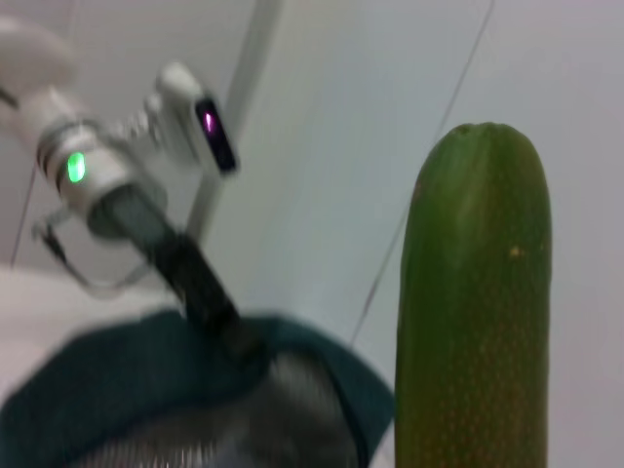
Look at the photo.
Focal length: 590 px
(1) Along the viewing direction, how far away is point (558,125)? Tell me briefly.
Solution: 0.466 metres, roughly.
(2) Along the viewing direction, how far away is point (259,32)? Tell me briefly.
Solution: Maybe 1.069 metres.
(3) Could you check which is nearer to the camera, point (298,211) or point (241,73)? Tell me briefly.
Solution: Pretty sure it's point (298,211).
(4) I want to know how far point (234,18) is from the camera. Tell me briefly.
Solution: It's roughly 1.058 metres from the lens.
(5) How far back from the lens is point (55,19)? Tell me briefly.
Solution: About 0.987 metres.
(6) For the log: distance between point (259,32) and point (558,125)? Tell me briefly.
Solution: It's about 0.726 metres.
